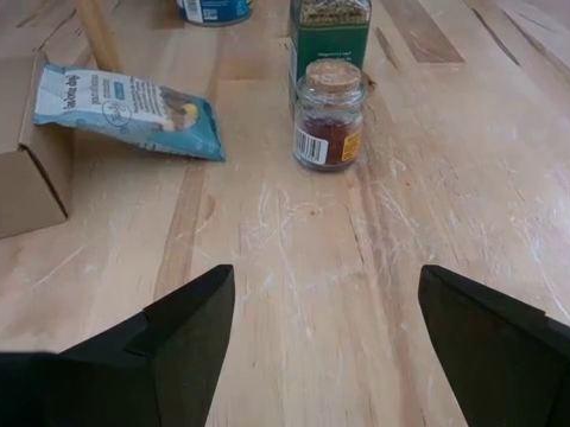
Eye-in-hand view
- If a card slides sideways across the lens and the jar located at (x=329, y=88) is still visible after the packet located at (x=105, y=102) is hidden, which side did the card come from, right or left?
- Left
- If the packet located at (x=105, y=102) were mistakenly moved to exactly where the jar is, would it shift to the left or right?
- Right
